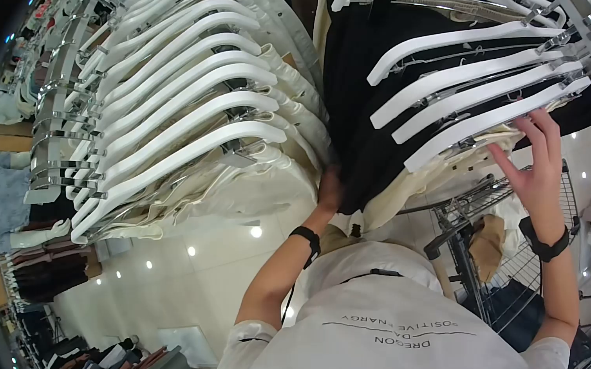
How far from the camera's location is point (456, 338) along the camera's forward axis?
18.6cm

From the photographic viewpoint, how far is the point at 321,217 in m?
0.542

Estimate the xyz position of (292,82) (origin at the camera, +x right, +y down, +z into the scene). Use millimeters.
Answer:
(-8, -136, 300)

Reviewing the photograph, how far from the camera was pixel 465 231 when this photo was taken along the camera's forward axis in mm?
777

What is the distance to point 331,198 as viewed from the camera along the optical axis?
1.907 feet

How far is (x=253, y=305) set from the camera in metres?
0.375

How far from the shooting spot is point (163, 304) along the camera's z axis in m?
2.011

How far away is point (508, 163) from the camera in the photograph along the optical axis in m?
0.216

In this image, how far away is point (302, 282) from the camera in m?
0.561

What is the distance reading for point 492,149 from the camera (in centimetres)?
23.0

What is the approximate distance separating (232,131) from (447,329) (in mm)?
311

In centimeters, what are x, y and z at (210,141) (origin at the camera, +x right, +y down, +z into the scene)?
(-7.0, -3.6, 18.5)

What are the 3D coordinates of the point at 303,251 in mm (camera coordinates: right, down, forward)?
(15, 140, 495)
